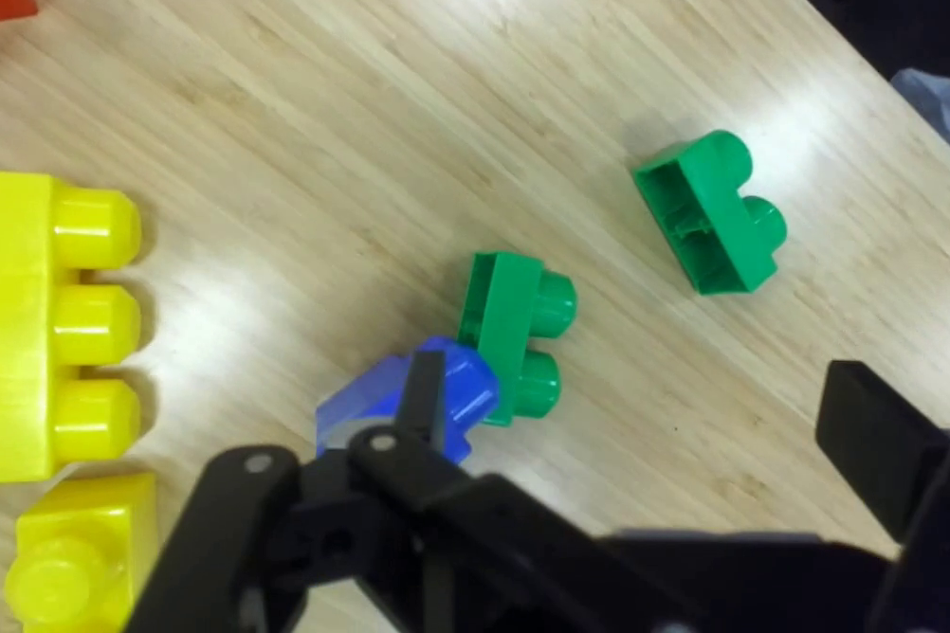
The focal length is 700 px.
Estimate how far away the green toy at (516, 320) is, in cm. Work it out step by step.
Physical size: about 6.0 cm
Endpoints: (495, 424), (530, 257)
Apparent size = sqrt((530 - 495)^2 + (424 - 257)^2) = 171 px
Depth = focal length * physical size / apparent size = 700 * 6.0 / 171 = 24.6 cm
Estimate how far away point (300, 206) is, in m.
0.256
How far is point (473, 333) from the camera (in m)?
0.252
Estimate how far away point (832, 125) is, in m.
0.319
